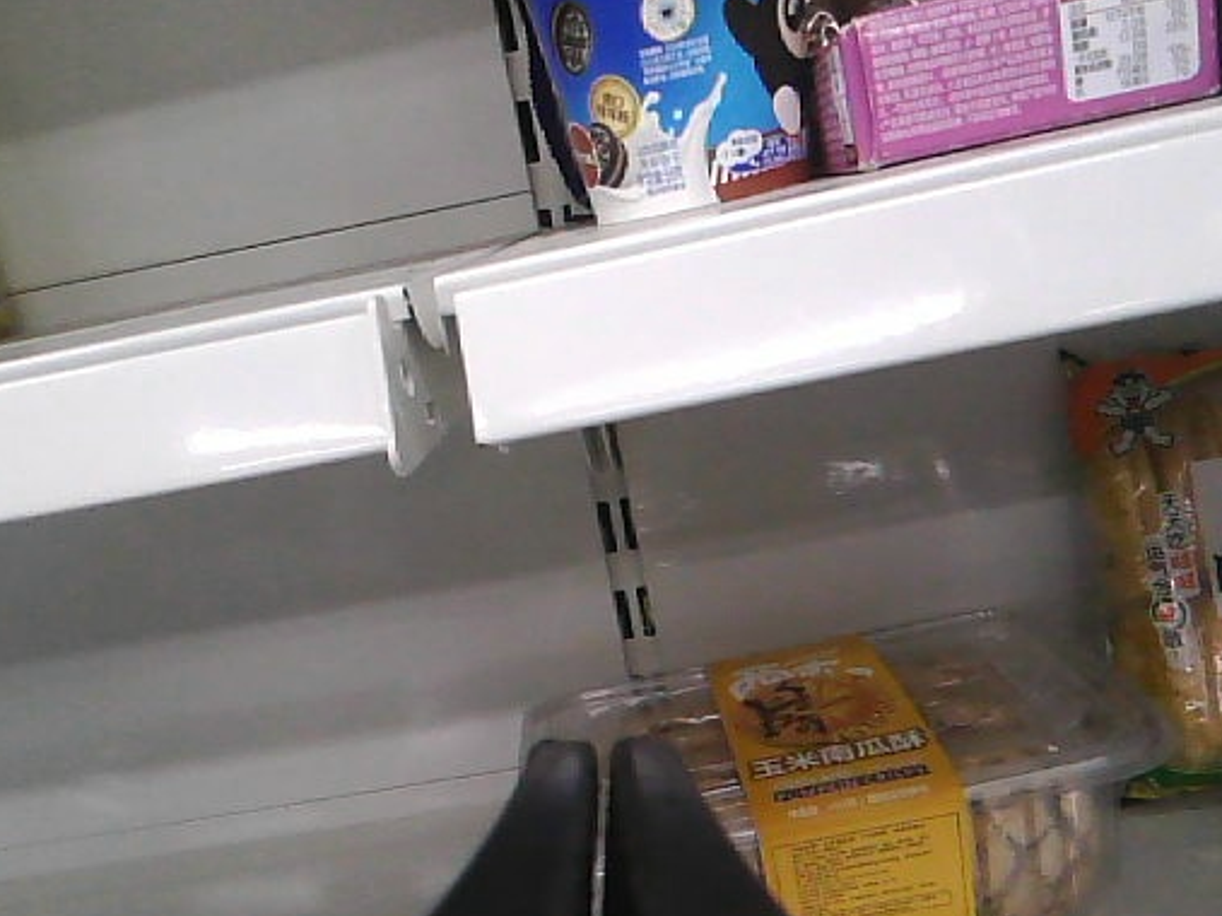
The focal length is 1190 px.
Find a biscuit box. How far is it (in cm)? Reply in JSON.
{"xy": [982, 66], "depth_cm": 30.1}
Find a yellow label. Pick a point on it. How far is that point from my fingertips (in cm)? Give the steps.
Where the fingertips would meet: pixel (608, 826), depth ≈ 12.0 cm
Yellow label: pixel (859, 806), depth ≈ 42.6 cm
Forward = object depth − fingertip depth = 42.6 − 12.0 = 30.6 cm
Right of the fingertips ≈ 8.9 cm
Down from the fingertips ≈ 6.9 cm
Distance = √(forward² + right² + down²) = √(30.6² + 8.9² + 6.9²) = 32.6 cm
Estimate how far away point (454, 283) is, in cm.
22.1
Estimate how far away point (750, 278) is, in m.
0.21
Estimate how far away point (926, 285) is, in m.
0.21
